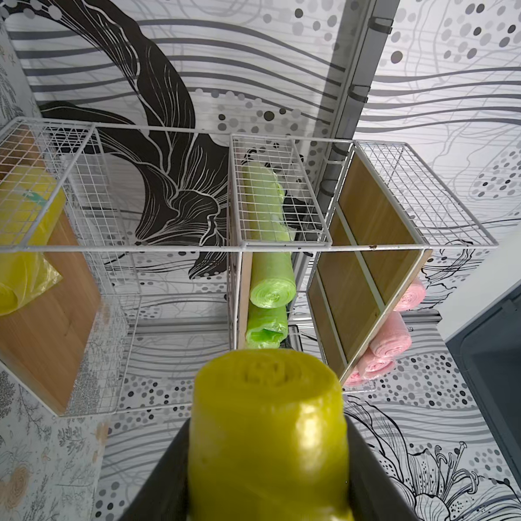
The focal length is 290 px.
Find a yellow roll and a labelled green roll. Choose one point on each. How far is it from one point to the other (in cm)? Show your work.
Yellow roll: at (268, 429), depth ≈ 6.3 cm
Labelled green roll: at (268, 321), depth ≈ 31.0 cm
Difference across the image ≈ 2.5 cm
Depth difference = 31.0 − 6.3 = 24.7 cm
Straight-line distance = √(difference across the image² + depth difference²) = √(2.5² + 24.7²) = 24.8 cm
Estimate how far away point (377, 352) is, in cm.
36.7
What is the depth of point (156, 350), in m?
0.786
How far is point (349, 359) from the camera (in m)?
0.408
